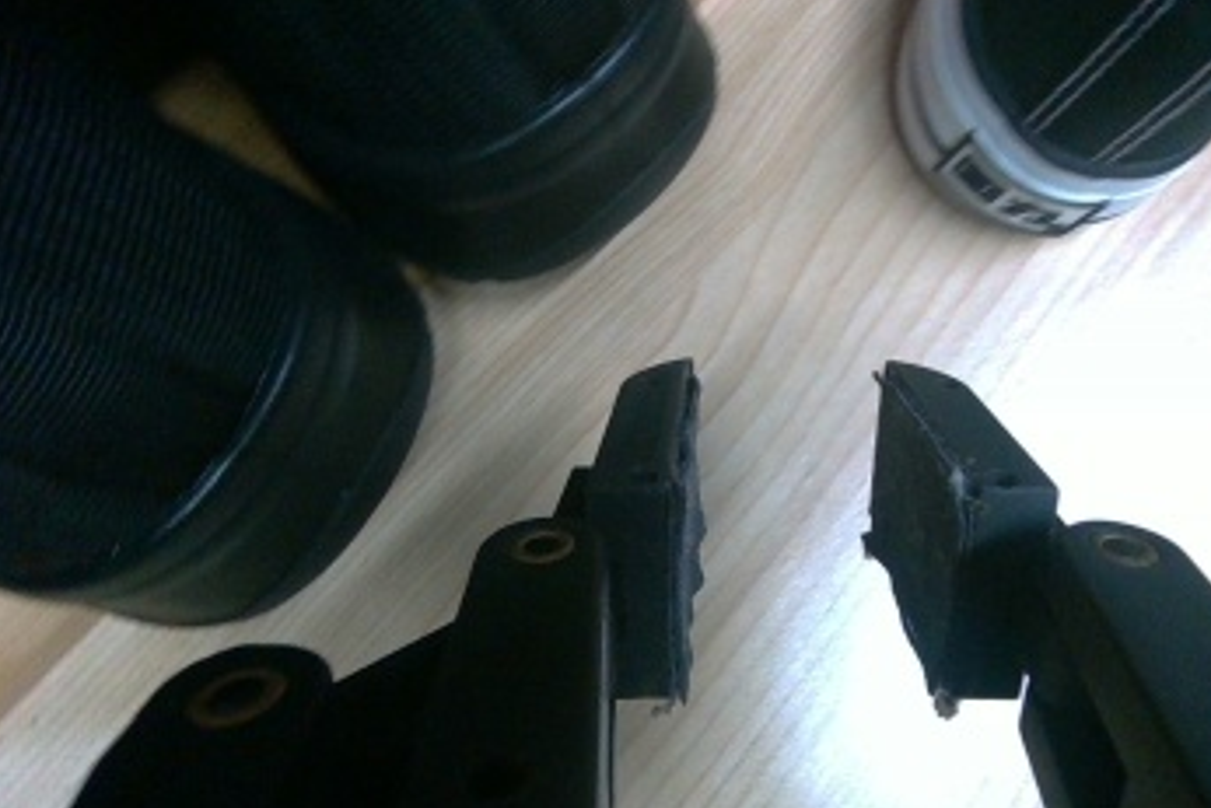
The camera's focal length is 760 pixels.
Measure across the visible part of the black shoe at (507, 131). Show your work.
Physical size ~ 7.5 cm
Endpoints: (281, 131), (701, 131)
Apparent size = 701 - 281 = 420 px
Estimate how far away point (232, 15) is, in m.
0.110
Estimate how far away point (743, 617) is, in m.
0.161
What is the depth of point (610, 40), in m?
0.121
